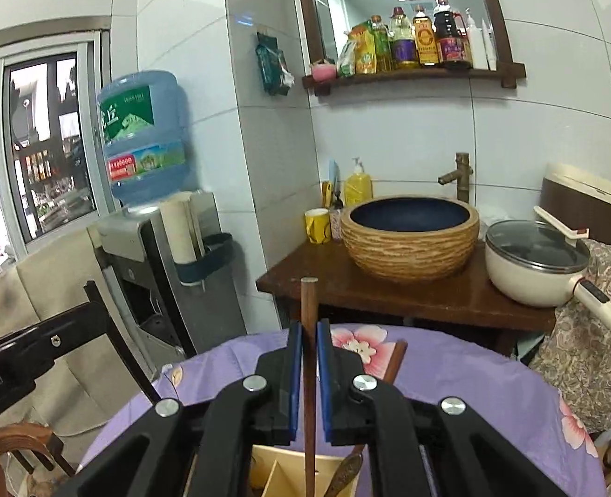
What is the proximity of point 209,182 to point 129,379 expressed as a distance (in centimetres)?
82.7

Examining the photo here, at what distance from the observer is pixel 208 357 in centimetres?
49.9

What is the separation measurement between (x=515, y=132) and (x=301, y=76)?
77.4 cm

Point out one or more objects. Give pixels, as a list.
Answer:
- brown chopstick [309,406]

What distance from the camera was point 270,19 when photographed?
2.380 ft

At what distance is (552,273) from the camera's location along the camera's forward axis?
398 millimetres

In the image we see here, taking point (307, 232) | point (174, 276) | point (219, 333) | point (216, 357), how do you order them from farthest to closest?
1. point (307, 232)
2. point (219, 333)
3. point (174, 276)
4. point (216, 357)

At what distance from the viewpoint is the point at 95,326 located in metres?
0.118

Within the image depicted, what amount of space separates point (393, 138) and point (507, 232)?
51.1 centimetres

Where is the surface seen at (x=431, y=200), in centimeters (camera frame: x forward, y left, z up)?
(82.9, -39.2, 15.2)

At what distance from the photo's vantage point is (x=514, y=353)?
1.795ft

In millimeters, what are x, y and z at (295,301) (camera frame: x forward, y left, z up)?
(786, 28, -148)

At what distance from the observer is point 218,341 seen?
915mm

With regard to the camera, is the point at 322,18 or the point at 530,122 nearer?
the point at 530,122

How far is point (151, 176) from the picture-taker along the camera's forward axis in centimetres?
69.0

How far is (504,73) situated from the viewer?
57.0 cm

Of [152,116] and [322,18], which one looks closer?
[152,116]

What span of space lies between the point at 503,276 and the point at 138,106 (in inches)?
38.28
